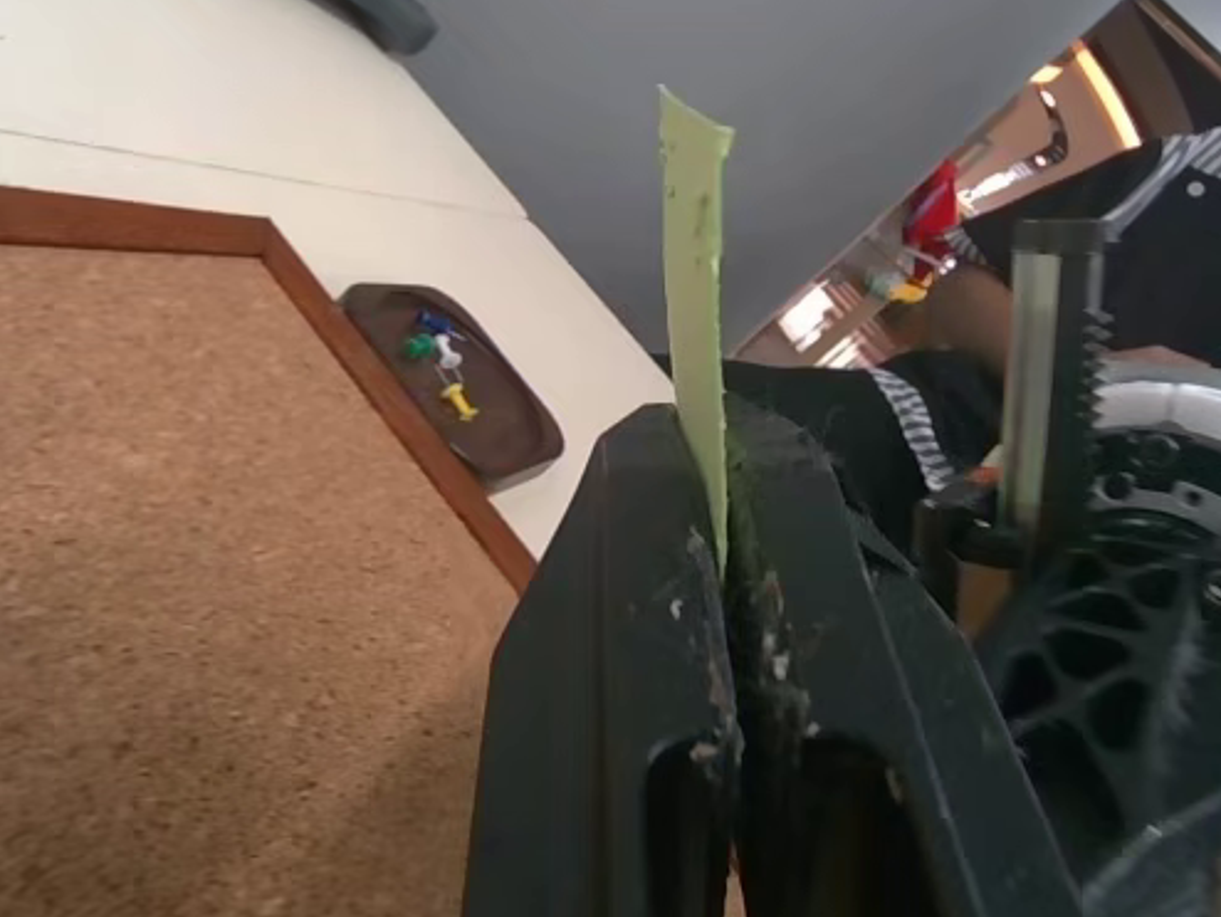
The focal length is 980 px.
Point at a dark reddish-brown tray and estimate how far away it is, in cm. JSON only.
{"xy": [512, 441], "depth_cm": 36.0}
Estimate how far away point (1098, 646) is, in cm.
11.9
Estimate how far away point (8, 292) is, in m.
0.210
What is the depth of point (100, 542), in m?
0.181
